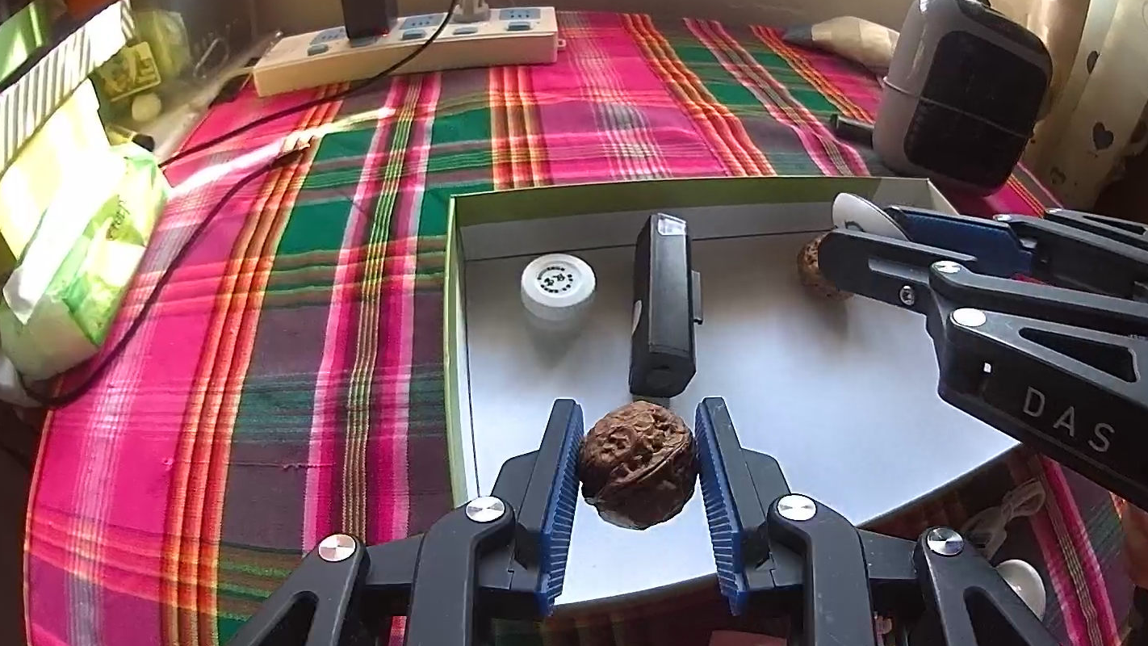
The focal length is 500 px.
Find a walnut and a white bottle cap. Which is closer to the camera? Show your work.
Walnut: pixel (638, 468), depth: about 10.0 cm
White bottle cap: pixel (558, 286), depth: about 17.4 cm
Comparison: 10.0 < 17.4
Answer: walnut
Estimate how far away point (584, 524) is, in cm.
13.7
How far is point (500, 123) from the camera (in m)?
0.277
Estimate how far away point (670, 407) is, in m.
0.167
